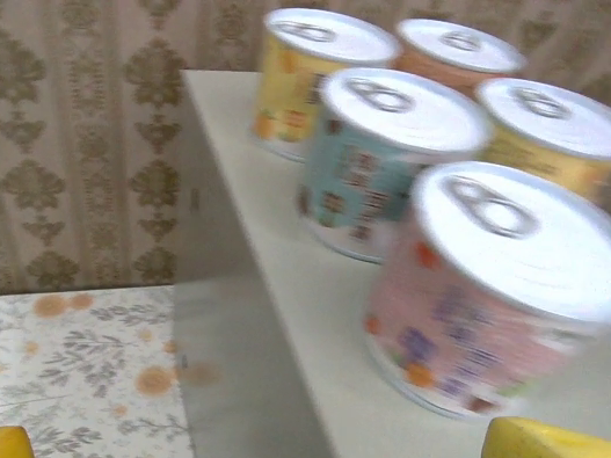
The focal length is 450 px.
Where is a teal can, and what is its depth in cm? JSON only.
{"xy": [390, 124], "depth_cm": 18.9}
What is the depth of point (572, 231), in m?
0.152
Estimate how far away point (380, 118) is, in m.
0.190
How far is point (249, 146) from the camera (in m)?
0.272
